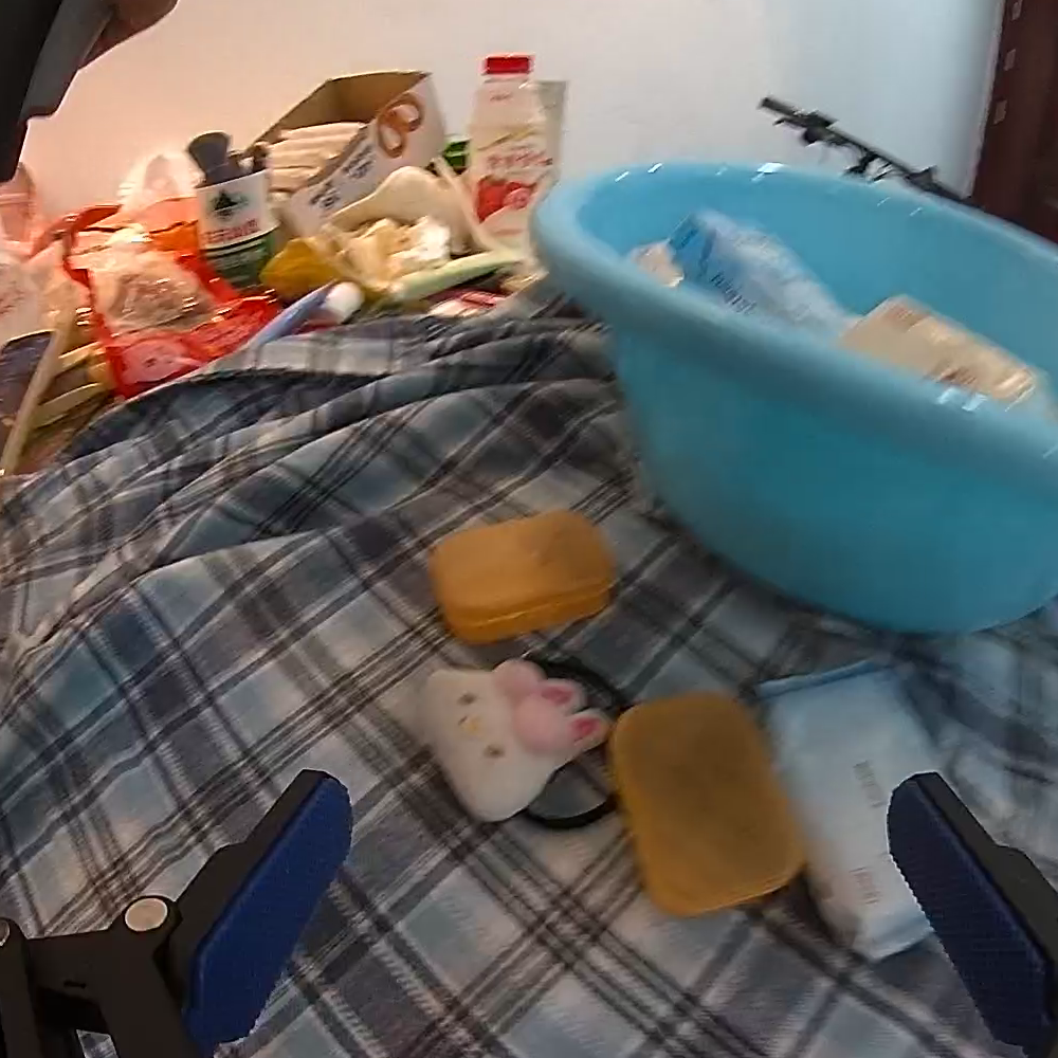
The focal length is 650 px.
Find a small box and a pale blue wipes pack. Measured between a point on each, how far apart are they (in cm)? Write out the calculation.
Small box: pixel (511, 578), depth: about 21.6 cm
Pale blue wipes pack: pixel (845, 735), depth: about 17.8 cm
Gap across the image: about 11.2 cm
Depth gap = 21.6 - 17.8 = 3.8 cm
Total distance = sqrt(gap across the image^2 + depth gap^2) = sqrt(11.2^2 + 3.8^2) = 11.8 cm
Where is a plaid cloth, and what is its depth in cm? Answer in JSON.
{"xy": [493, 1046], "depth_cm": 12.8}
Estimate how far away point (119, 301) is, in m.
0.30
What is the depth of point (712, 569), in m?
0.25
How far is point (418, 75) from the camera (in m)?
0.45
